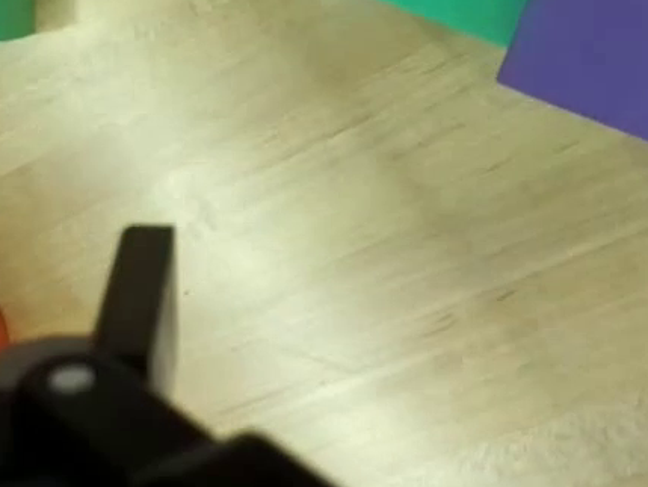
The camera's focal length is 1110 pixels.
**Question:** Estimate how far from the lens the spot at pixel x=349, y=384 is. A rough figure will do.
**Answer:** roughly 0.40 m

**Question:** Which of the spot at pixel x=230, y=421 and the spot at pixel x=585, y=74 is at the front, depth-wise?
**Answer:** the spot at pixel x=585, y=74

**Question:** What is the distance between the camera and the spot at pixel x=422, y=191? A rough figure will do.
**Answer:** roughly 0.38 m

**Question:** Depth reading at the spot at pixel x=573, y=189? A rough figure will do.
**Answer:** roughly 0.37 m

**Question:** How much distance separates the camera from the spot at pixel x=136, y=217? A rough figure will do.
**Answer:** roughly 0.41 m

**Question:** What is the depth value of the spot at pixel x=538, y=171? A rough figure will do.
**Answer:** roughly 0.37 m

